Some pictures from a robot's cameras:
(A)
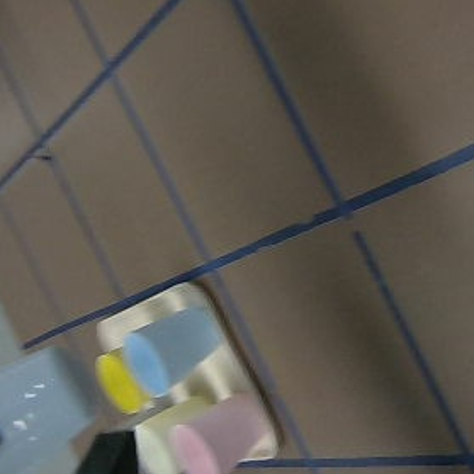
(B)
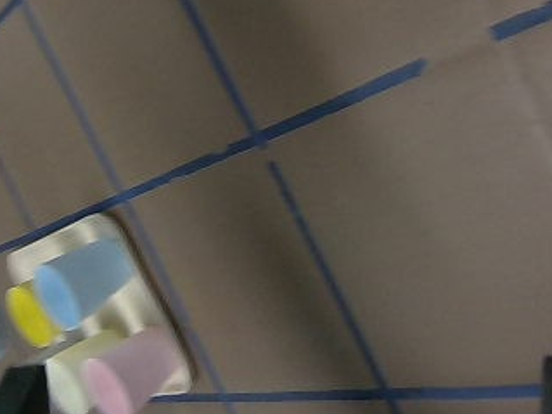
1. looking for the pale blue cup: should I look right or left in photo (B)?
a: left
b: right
a
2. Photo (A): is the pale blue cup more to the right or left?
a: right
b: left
b
